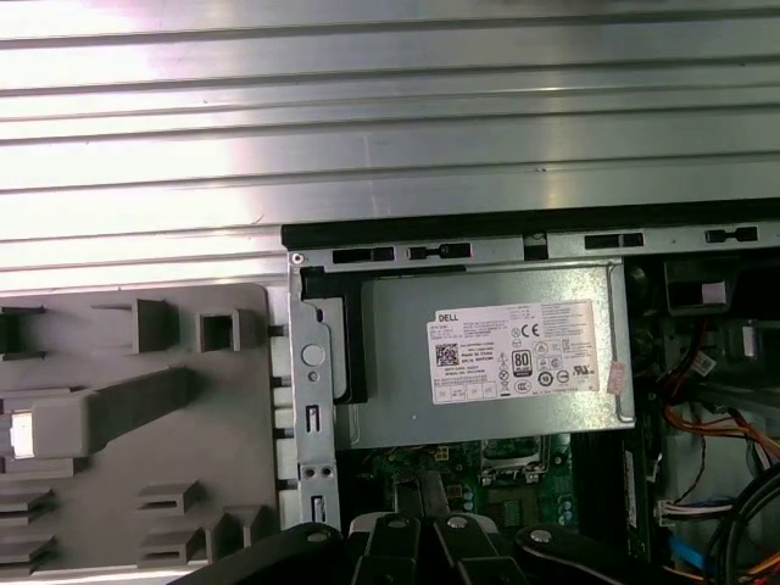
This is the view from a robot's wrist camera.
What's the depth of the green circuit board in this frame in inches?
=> About 14.0 inches.
